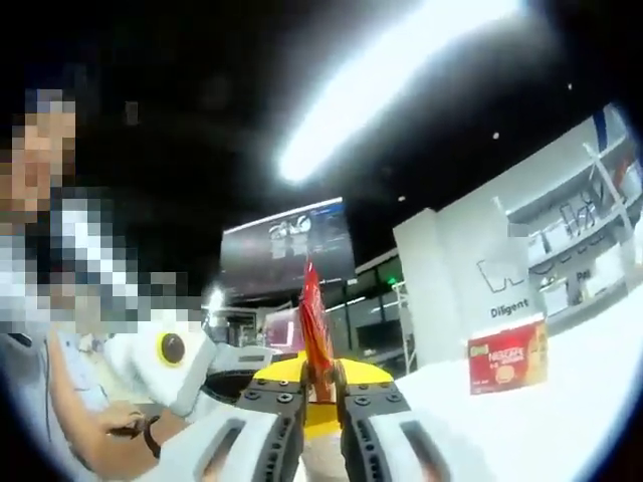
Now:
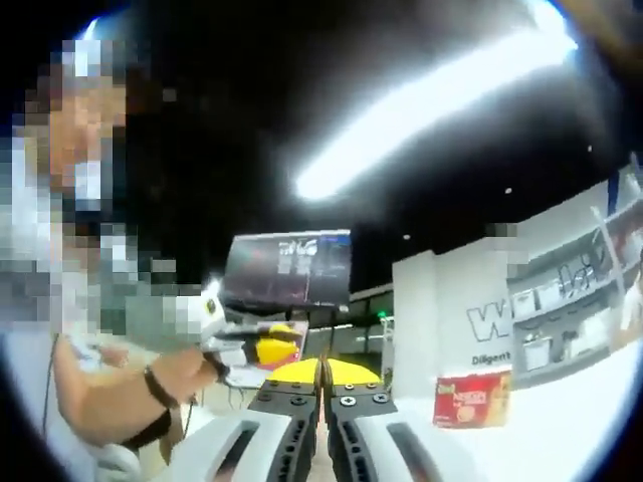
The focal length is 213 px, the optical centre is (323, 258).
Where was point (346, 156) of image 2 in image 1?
[323, 127]
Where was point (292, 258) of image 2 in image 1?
[286, 239]
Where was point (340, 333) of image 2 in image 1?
[354, 308]
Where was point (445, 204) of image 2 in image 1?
[434, 159]
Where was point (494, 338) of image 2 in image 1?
[509, 287]
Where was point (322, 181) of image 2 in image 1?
[304, 158]
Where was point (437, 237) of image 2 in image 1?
[433, 194]
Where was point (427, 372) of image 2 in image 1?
[448, 332]
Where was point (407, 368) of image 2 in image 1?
[428, 331]
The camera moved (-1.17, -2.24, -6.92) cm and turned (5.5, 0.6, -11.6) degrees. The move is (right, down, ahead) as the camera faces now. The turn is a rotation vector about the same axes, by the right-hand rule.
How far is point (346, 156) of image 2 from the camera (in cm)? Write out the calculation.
In image 1: (323, 127)
Lens distortion: too large to triangulate
Depth ≈ 166.6 cm
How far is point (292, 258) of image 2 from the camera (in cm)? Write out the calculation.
In image 1: (286, 239)
Lens distortion: small
With the camera's turn undone = (286, 239) rotated by (-5.5, -0.6, 11.6) degrees = (286, 252)
Disparity in x = 286 − 292 = -6 px, too small to triangulate
Depth ≈ 89.2 cm
